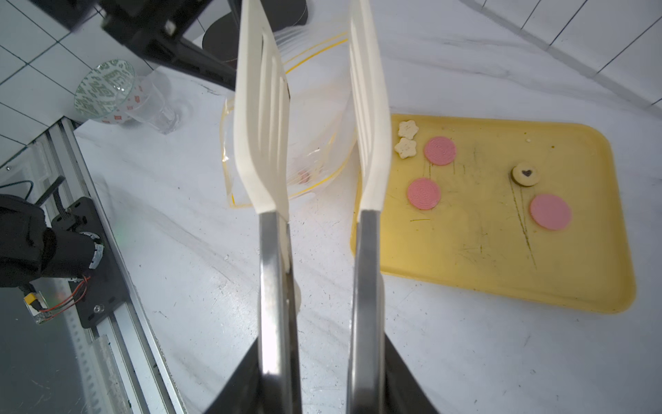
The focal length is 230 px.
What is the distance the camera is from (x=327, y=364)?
0.277 meters

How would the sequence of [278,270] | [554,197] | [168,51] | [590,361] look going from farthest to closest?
1. [554,197]
2. [590,361]
3. [168,51]
4. [278,270]

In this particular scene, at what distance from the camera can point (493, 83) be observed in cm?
35.4

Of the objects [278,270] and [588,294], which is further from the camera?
[588,294]

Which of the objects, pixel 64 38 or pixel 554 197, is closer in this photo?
pixel 554 197

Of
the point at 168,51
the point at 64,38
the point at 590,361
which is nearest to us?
the point at 168,51

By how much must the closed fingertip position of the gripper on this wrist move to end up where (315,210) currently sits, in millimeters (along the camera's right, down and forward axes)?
(-11, -46, 239)

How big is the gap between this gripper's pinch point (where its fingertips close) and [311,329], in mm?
216

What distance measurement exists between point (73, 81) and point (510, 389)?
790 millimetres

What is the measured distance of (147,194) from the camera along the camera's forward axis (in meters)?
0.376

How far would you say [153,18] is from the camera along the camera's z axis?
4.36 inches

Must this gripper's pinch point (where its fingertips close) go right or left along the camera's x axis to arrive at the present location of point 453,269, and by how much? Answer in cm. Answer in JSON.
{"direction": "right", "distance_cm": 16.1}

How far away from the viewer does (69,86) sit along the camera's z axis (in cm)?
42.8

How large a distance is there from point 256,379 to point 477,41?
20.17 inches

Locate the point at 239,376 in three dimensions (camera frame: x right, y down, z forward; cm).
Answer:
(-2.5, 4.9, 7.1)

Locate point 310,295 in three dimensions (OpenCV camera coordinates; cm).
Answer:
(-1.6, 10.7, 30.3)

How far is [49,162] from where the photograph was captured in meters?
0.423

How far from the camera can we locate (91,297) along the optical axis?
33.0 centimetres

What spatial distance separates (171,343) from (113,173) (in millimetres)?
290

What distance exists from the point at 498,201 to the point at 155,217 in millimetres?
496

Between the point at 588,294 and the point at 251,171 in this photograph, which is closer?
the point at 251,171

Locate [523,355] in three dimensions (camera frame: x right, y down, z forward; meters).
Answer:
(0.221, 0.152, 0.254)

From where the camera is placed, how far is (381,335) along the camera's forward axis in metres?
0.065

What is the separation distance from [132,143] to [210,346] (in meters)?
0.352

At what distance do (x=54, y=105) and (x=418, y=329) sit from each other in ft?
2.324

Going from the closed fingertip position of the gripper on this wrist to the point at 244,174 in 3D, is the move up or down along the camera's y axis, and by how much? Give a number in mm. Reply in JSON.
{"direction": "up", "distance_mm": 61}

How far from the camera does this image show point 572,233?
11.05 inches
